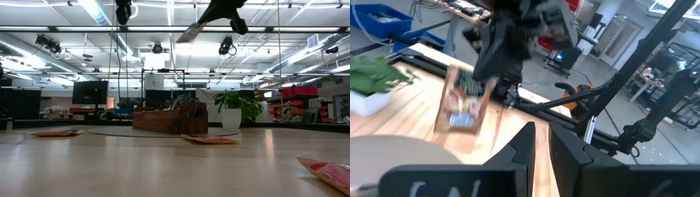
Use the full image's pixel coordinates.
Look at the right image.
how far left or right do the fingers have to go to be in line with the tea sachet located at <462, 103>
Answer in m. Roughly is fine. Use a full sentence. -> The arm's lateral step to align the jaws with the tea sachet located at <462, 103> is 0.09 meters to the left.
